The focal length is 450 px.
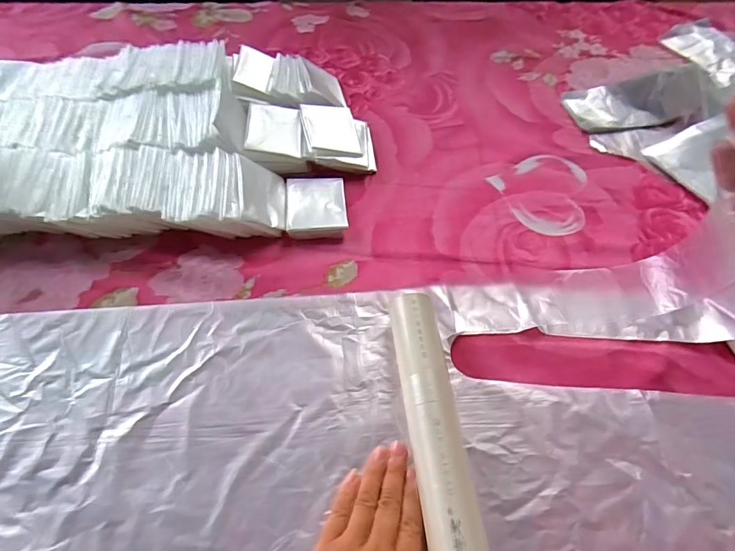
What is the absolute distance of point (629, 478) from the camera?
33.6 centimetres

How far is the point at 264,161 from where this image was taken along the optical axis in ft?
1.608

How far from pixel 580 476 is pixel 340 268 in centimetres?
26.8

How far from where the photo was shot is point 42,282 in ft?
1.363

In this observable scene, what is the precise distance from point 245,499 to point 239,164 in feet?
1.021

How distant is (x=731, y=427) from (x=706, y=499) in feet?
0.233

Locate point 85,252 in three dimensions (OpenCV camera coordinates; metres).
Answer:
(-0.273, -0.023, 0.432)

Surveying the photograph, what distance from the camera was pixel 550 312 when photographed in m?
0.405

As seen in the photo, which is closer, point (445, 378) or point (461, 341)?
point (445, 378)

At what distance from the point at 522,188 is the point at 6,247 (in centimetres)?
54.1

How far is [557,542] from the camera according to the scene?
1.035ft

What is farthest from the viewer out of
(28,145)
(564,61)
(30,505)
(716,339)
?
(564,61)

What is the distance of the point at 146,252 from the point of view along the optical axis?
1.443ft

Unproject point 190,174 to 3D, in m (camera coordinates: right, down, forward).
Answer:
(-0.179, -0.102, 0.451)

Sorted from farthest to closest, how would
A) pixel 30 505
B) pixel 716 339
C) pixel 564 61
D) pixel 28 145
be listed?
pixel 564 61, pixel 28 145, pixel 716 339, pixel 30 505

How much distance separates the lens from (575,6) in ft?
2.518

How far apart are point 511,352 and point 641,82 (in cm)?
44.4

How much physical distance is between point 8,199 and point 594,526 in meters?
0.576

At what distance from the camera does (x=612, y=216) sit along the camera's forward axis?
491 millimetres

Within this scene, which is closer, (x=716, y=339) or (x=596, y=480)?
(x=596, y=480)

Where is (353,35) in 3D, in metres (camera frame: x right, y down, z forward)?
(-0.021, -0.367, 0.683)

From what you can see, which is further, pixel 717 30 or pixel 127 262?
pixel 717 30

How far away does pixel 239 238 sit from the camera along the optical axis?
46.0 cm
